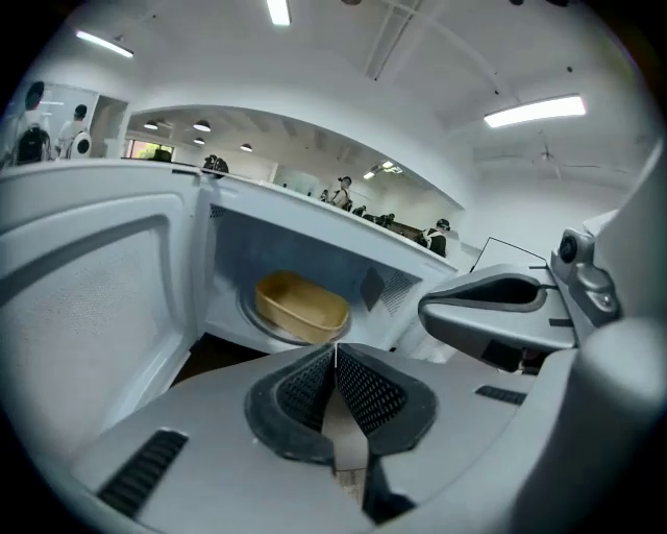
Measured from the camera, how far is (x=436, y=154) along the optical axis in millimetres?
2205

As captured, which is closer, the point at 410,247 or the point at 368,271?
the point at 410,247

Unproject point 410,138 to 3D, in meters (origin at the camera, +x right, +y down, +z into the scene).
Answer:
(1.283, -2.174, 2.090)

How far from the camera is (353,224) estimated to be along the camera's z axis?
6.29 inches

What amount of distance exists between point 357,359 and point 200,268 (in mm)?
206

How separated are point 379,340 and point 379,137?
2957 mm

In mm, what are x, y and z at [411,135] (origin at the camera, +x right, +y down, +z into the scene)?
(1304, -2233, 2068)

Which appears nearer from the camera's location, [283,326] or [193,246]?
[193,246]

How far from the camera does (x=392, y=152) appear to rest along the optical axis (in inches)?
86.40

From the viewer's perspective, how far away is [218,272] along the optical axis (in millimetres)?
251

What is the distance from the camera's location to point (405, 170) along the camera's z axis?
96.49 inches

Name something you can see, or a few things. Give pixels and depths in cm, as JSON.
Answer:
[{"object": "food container", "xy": [303, 306], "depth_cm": 30.4}]

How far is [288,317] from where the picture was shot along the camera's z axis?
0.233m

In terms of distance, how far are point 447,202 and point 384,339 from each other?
3.926m

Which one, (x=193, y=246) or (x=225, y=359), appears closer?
(x=193, y=246)

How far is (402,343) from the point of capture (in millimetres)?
234

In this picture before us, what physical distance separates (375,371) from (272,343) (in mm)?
209

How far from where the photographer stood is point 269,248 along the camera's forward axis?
400mm
